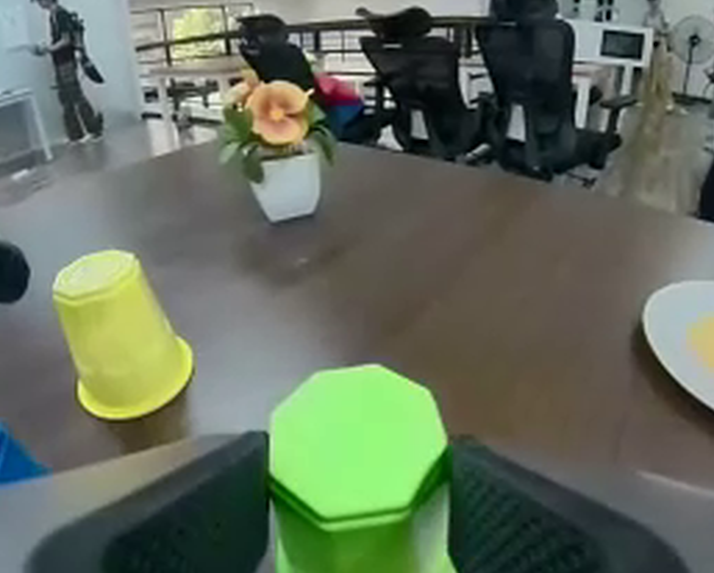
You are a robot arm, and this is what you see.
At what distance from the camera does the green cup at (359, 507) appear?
9.3 centimeters

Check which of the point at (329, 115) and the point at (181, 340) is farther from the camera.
The point at (329, 115)

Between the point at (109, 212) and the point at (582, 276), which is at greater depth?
The point at (109, 212)

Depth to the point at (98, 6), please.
373.6 centimeters

